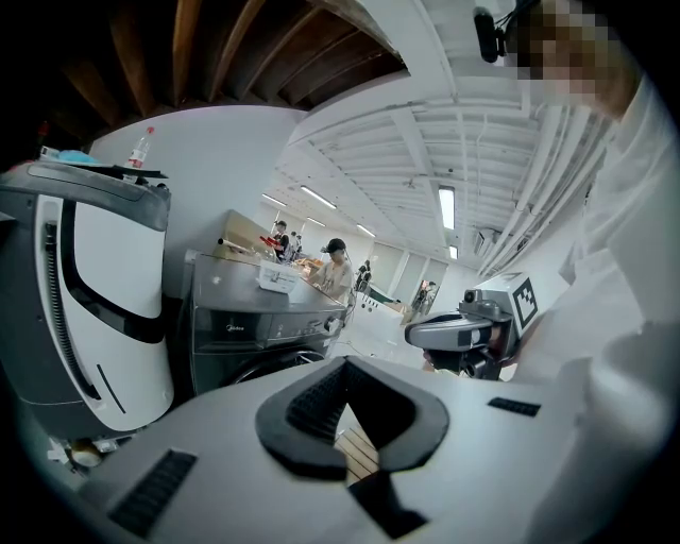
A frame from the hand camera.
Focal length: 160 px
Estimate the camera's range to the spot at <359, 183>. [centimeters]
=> 309.6 cm
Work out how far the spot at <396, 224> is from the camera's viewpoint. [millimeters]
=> 4582 mm
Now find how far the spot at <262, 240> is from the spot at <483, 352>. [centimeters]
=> 128.6 cm
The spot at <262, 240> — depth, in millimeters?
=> 1107 mm
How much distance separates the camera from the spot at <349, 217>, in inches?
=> 207.4 in
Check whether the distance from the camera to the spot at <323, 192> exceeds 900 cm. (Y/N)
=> N
